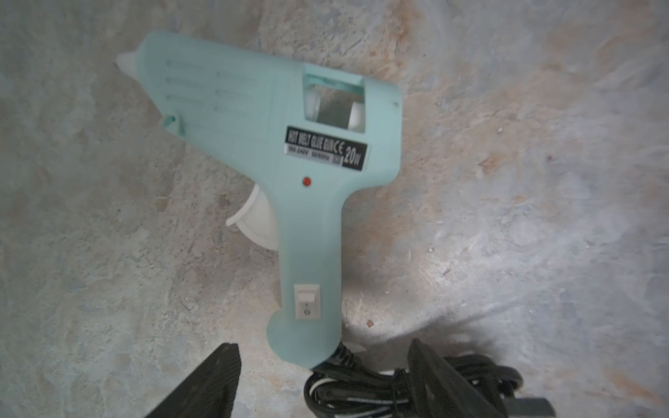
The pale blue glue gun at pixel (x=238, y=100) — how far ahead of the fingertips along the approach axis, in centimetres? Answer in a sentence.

Measured along the approach axis, the fingertips are short of the pale blue glue gun at pixel (x=238, y=100) by 2.9 centimetres.

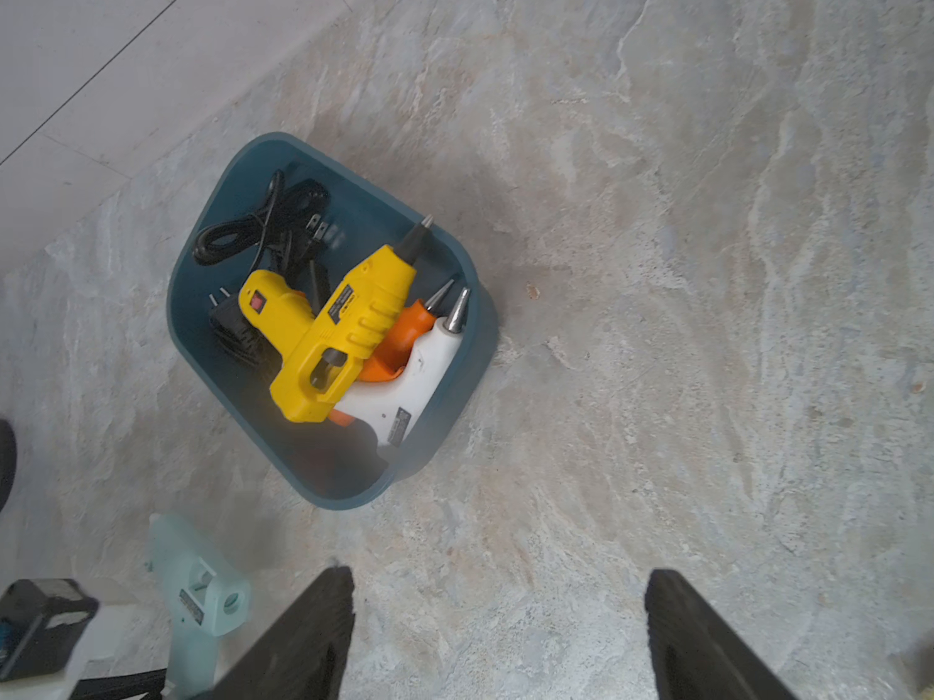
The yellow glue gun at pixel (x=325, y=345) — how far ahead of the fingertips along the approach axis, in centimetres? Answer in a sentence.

Measured along the approach axis, the fingertips are short of the yellow glue gun at pixel (x=325, y=345) by 15.2 centimetres.

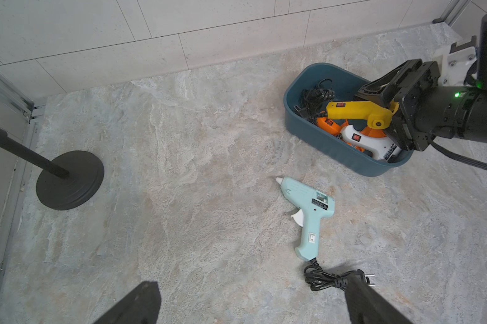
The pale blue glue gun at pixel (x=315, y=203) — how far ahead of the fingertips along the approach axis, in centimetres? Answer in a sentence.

Measured along the approach axis, the fingertips are short of the pale blue glue gun at pixel (x=315, y=203) by 22.6 centimetres.

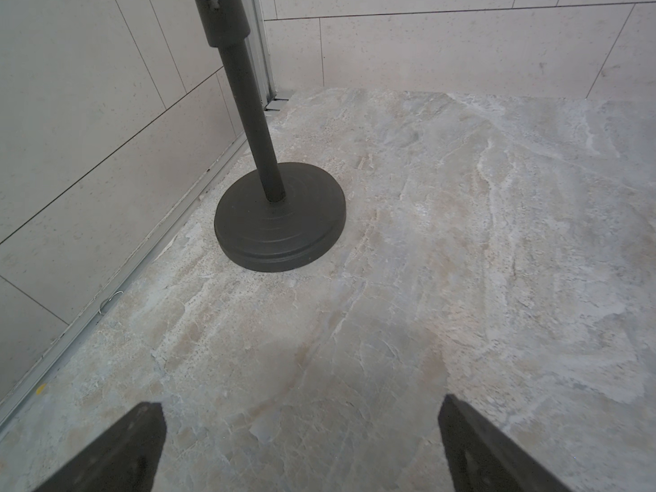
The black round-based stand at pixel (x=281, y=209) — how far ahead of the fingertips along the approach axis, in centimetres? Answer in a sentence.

Measured along the approach axis, the fingertips are short of the black round-based stand at pixel (x=281, y=209) by 16.0 centimetres.

